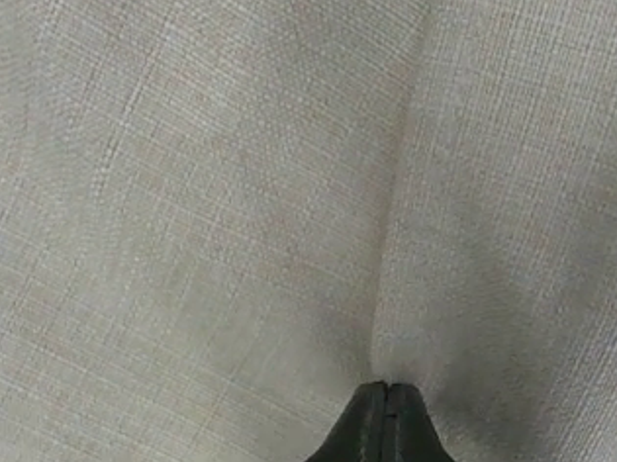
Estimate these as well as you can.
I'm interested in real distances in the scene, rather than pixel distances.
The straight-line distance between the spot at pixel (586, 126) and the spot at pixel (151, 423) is 10.9 centimetres.
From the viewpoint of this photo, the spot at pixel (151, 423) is 16.9 centimetres away.
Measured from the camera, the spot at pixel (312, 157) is 13.8 centimetres away.
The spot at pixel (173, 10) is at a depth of 13.3 centimetres.
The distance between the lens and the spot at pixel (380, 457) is 10.2 centimetres.
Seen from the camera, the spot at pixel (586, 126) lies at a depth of 12.0 centimetres.
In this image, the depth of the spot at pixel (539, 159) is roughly 12.3 centimetres.
